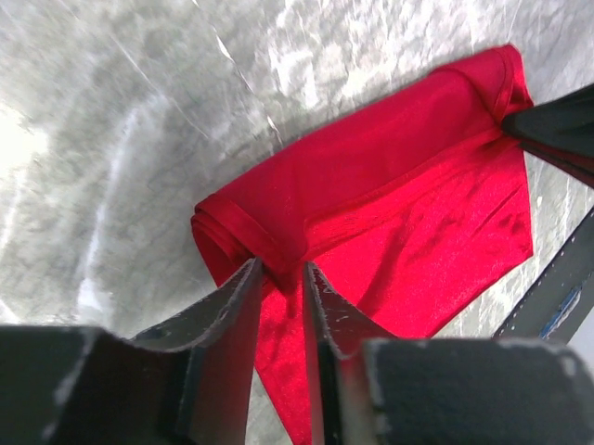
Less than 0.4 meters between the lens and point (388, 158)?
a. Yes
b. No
a. Yes

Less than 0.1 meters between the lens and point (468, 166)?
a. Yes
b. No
b. No

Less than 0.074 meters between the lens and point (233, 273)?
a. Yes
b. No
b. No

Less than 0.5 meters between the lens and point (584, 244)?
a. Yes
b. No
a. Yes

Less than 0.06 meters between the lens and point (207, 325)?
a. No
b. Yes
a. No

